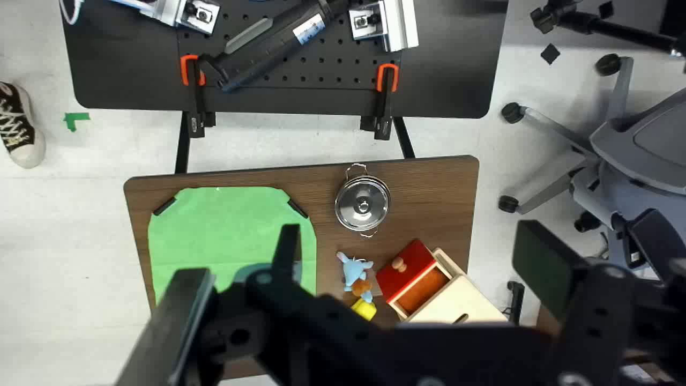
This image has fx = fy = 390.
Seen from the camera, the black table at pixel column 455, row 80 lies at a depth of 66.1 cm.
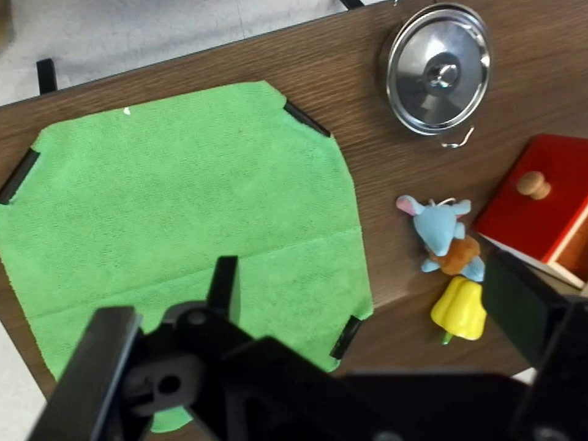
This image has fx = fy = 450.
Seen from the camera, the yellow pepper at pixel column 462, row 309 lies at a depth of 42.4 cm.
